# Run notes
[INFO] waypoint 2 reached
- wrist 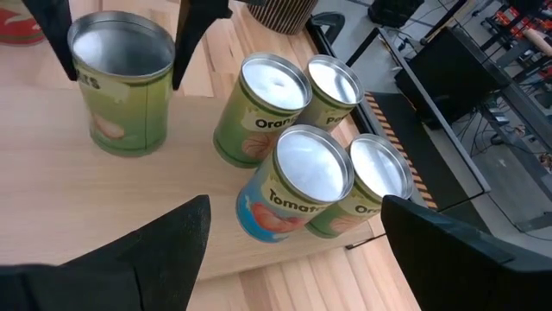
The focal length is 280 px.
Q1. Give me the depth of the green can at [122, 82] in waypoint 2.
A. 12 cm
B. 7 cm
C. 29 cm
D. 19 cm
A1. D.

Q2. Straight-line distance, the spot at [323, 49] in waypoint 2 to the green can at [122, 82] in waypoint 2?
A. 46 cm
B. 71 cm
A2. A.

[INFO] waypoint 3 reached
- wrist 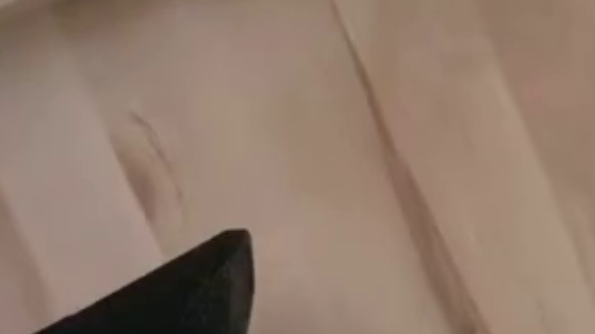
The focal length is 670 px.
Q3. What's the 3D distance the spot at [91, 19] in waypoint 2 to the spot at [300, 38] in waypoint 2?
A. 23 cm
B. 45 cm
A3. B.

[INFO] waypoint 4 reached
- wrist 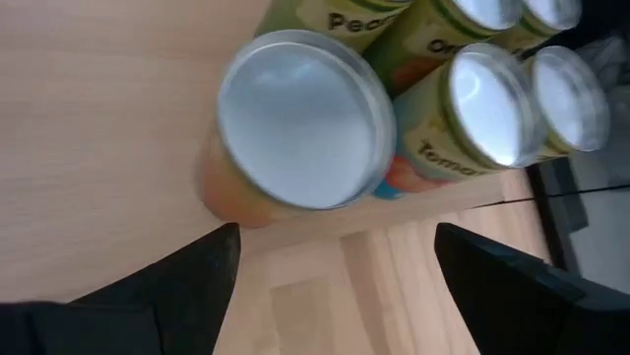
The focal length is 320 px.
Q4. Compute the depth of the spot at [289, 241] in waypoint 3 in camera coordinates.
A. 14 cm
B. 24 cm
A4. B.

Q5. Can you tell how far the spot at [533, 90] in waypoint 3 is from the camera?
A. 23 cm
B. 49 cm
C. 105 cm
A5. A.

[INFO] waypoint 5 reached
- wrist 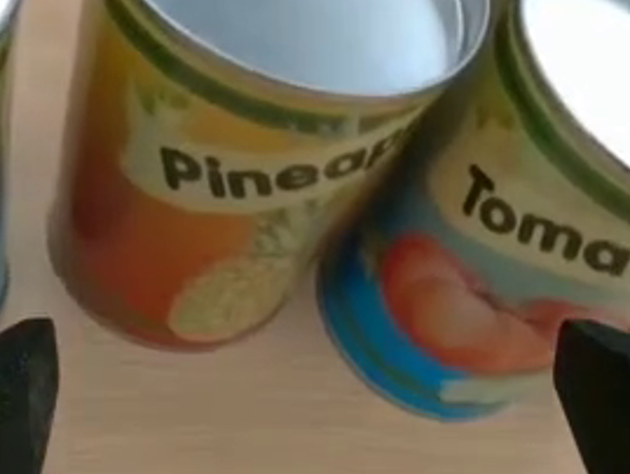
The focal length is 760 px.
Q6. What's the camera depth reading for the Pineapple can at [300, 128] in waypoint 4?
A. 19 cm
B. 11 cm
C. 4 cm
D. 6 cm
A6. B.

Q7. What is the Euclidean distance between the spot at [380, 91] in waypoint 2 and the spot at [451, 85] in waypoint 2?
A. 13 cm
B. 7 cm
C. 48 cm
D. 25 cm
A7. C.

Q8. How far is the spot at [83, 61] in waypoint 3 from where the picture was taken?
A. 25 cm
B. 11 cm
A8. A.

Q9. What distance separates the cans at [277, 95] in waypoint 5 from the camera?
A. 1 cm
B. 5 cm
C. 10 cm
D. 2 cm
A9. C.

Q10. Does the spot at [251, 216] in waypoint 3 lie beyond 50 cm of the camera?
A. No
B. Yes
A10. A.

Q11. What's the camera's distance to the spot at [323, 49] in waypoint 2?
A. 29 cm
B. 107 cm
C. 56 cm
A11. C.

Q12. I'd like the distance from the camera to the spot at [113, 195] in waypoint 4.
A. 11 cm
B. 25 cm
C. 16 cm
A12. C.

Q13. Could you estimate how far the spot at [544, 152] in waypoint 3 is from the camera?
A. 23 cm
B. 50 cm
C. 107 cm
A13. A.

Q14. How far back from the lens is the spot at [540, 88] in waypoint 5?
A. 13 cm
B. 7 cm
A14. A.

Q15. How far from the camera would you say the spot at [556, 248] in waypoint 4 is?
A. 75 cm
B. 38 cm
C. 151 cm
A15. B.

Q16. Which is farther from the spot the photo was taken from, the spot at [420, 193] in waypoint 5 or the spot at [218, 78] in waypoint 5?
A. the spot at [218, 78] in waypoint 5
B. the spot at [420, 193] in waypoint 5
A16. B.

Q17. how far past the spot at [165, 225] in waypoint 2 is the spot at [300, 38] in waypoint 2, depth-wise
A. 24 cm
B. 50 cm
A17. B.

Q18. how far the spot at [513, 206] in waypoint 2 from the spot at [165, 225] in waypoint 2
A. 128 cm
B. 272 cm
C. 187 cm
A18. B.

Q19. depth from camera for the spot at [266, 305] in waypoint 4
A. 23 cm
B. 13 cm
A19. A.

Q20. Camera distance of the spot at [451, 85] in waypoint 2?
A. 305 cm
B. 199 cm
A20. B.

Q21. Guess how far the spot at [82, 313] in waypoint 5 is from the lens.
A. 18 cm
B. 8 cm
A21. A.

